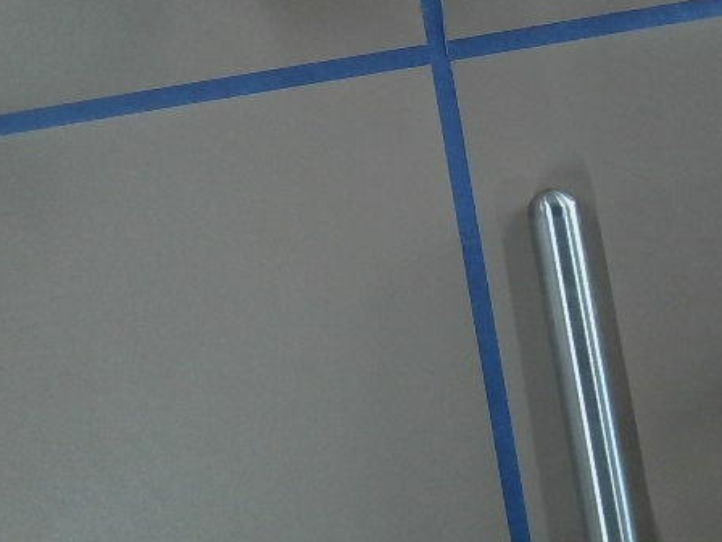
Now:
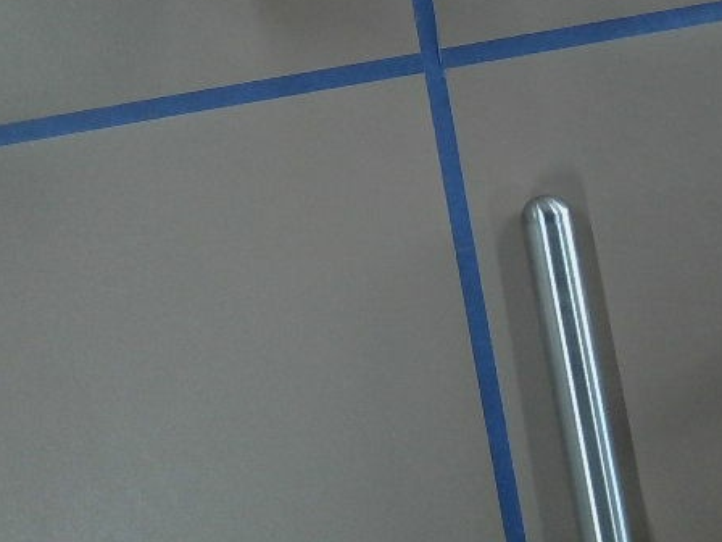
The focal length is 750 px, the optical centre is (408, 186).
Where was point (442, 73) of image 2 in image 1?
[448, 65]
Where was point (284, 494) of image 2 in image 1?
[287, 488]
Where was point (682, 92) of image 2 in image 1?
[691, 86]
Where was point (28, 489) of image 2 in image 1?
[28, 482]
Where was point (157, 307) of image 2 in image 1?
[159, 299]
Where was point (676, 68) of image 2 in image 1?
[685, 61]
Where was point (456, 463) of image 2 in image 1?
[461, 458]
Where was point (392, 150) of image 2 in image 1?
[398, 142]
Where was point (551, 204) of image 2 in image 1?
[558, 197]
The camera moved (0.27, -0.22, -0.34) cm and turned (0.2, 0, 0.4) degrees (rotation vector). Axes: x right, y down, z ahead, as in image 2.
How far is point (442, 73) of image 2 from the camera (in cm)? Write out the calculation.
Match in image 1: (448, 65)
Lens distortion: small
With the camera's turn undone = (448, 65) rotated by (-0.2, 0, -0.4) degrees = (447, 67)
Disparity in y = 67 − 73 = -6 px, too small to triangulate
Estimated depth ≈ 36.1 cm
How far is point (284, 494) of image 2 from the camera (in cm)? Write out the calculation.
Match in image 1: (287, 488)
Lens distortion: small
With the camera's turn undone = (287, 488) rotated by (-0.2, 0, -0.4) degrees = (289, 492)
Disparity in x = 289 − 284 = 5 px, too small to triangulate
Estimated depth ≈ 36.3 cm
